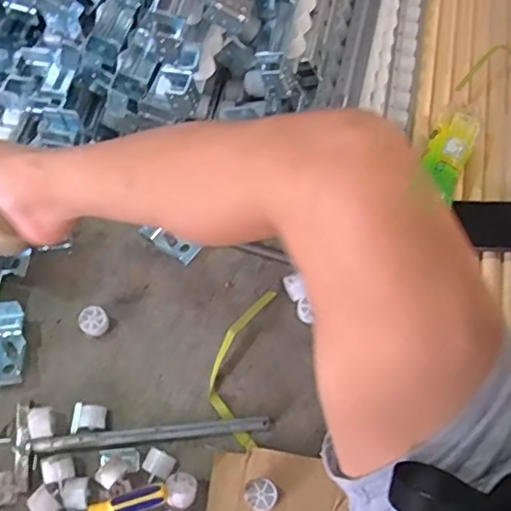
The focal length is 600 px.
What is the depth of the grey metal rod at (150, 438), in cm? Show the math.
Edges: (26, 447), (272, 423)
Real span ≈ 29.7 cm
Span in the image = √((272 − 26)² + (447 − 423)²) = 247 px
Depth = focal length × real span / span in the image = 600 × 29.7 / 247 = 72.1 cm
